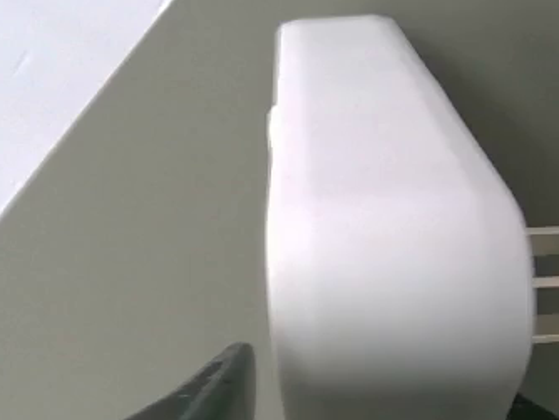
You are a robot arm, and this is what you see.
Operator: What's the z-distance of the socket at (384, 295) from the camera (cm)? Digits only.
Robot: 8.6
Operator: What depth does the camera see pixel (67, 206) at (cm)? Digits only.
Robot: 31.3
Operator: Work out which of pixel (327, 273) and pixel (492, 122) is closer to the camera.
Robot: pixel (327, 273)
